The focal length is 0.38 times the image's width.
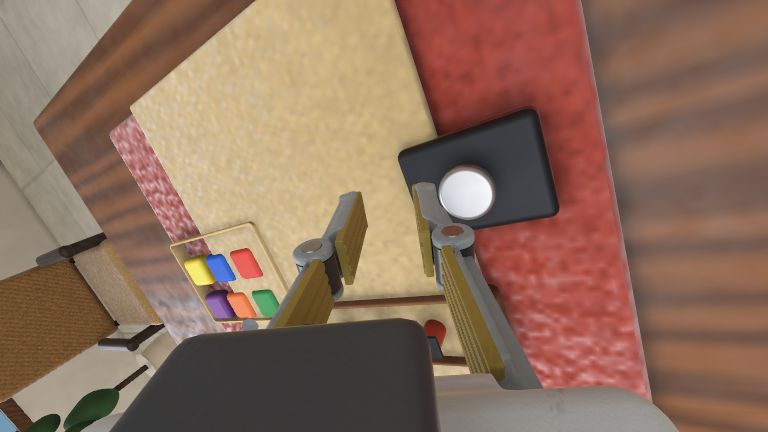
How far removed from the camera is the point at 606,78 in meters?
0.24

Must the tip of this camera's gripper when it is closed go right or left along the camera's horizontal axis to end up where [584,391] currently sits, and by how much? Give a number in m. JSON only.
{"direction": "right", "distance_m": 0.028}

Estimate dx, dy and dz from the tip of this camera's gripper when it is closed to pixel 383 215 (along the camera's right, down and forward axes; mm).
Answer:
(-3, -2, 153)

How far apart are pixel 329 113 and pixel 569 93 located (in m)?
0.20

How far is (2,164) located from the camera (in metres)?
2.75

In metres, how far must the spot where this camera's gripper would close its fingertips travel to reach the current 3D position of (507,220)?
0.14

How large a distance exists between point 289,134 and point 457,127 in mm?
177

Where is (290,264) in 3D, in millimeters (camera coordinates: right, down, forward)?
(-126, 65, 419)

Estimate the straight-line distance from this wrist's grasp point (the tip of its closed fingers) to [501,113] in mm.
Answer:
152

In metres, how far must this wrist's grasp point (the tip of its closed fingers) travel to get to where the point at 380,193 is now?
0.15

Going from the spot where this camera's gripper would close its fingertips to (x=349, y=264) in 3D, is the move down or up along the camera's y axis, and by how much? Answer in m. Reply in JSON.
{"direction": "down", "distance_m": 0.020}

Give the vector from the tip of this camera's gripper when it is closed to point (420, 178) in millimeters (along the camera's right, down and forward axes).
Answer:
(30, -36, 108)

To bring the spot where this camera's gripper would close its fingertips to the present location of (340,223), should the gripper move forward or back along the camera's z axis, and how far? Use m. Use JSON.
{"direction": "back", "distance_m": 0.025}

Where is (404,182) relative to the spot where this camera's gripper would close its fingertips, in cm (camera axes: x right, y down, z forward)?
(1.7, -3.4, 12.8)

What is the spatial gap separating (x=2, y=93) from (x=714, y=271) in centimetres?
374.6

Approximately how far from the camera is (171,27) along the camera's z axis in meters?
0.39

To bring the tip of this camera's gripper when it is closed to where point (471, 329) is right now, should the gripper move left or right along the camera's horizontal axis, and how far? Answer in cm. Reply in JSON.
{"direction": "right", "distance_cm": 2.1}

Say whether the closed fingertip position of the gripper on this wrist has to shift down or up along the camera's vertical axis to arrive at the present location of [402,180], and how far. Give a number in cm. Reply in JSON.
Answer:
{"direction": "up", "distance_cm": 3.6}

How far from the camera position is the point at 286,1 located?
0.28 m

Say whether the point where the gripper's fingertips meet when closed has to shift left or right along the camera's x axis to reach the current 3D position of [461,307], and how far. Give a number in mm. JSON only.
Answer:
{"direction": "right", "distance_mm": 20}
